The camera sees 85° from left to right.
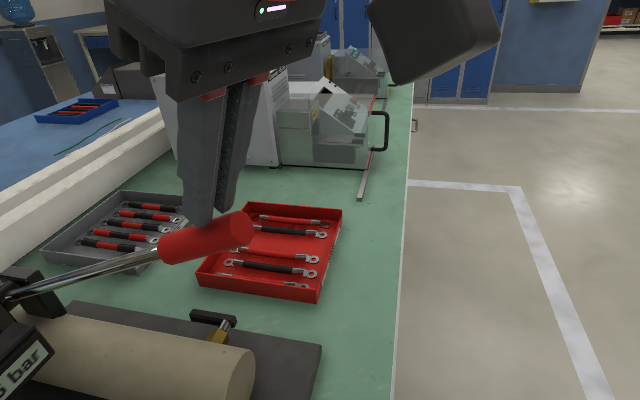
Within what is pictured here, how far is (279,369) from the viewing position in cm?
40.5

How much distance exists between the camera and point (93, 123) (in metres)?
1.228

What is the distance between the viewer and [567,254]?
5.752 feet

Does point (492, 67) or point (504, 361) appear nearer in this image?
point (504, 361)

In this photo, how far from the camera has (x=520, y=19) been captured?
353.7 centimetres

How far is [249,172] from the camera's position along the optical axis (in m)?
0.852

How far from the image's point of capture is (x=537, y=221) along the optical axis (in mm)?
1985

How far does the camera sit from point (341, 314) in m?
0.484

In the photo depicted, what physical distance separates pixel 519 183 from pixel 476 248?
80.4 cm

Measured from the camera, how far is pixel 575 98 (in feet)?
11.933

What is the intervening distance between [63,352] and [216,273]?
0.224 m

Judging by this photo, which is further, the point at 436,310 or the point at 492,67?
the point at 492,67

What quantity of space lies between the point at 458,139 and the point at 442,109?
2.499ft

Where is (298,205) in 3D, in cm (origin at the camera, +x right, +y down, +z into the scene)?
(-4.1, 1.0, 66.4)

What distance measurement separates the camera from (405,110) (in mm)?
1152

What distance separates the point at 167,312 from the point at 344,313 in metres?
0.256

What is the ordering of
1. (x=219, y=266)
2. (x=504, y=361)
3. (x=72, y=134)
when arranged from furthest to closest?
(x=504, y=361)
(x=72, y=134)
(x=219, y=266)

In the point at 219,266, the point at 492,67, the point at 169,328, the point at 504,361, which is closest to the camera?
the point at 169,328

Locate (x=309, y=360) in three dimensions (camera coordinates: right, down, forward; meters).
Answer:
(-0.012, 0.190, 0.412)

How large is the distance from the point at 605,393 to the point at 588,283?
54.9 cm

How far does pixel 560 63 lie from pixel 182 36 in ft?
15.075

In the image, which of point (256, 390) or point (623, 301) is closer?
point (256, 390)

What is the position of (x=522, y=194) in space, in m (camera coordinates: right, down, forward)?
(1.287, -0.035, 2.220)
